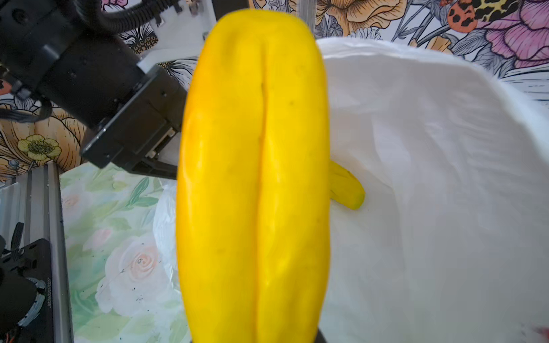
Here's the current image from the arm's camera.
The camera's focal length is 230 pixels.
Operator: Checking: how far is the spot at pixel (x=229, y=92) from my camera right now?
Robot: roughly 6.3 cm
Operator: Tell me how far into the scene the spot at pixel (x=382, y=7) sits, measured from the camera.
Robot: roughly 53.2 cm
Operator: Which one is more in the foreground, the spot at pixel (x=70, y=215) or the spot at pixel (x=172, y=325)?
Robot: the spot at pixel (x=172, y=325)
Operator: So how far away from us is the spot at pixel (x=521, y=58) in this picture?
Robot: roughly 40.3 cm
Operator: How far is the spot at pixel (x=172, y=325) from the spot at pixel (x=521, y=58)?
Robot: roughly 64.1 cm
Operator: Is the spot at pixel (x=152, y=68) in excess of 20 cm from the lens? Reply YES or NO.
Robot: NO
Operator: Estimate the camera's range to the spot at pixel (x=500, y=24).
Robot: roughly 40.6 cm
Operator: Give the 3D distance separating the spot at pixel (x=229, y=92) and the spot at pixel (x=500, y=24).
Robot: roughly 54.7 cm
